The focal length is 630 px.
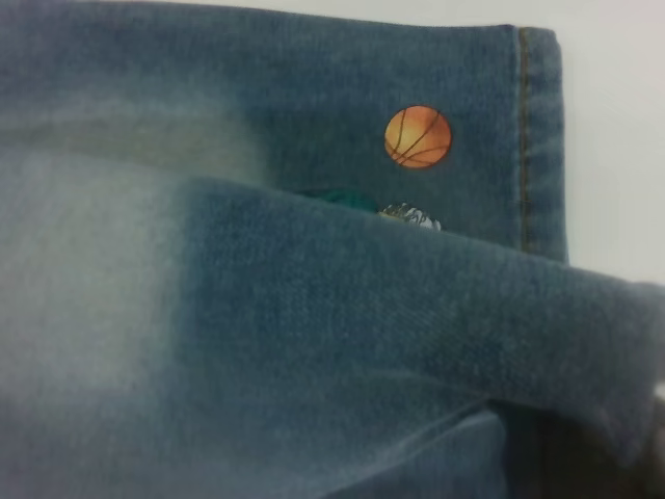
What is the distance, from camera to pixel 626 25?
0.917 ft

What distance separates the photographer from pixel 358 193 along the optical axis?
27.2cm

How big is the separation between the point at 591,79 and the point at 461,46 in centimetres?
5.7

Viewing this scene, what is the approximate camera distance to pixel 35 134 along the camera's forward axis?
0.982 ft

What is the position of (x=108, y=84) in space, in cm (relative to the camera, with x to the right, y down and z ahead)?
(-10.3, -8.1, 30.1)

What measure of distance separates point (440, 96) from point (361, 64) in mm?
39

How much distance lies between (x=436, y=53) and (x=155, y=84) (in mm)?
131

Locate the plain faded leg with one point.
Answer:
(312, 343)

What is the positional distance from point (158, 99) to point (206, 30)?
0.133ft

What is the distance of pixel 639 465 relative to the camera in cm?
11.1

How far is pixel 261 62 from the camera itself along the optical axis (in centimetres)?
29.4

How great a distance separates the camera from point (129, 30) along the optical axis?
307mm

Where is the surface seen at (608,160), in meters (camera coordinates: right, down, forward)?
(0.117, -0.039, 0.265)

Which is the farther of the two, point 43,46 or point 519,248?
point 43,46

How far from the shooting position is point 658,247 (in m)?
0.253

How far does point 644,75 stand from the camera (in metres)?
0.272
